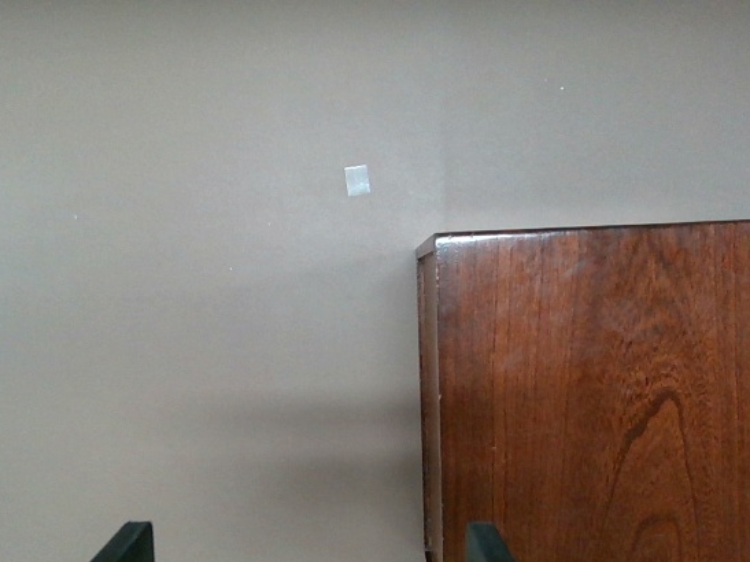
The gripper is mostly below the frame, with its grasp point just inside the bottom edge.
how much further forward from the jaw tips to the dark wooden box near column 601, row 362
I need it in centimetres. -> ~20.3 centimetres.
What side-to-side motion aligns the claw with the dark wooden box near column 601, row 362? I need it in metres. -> 0.187 metres to the right.
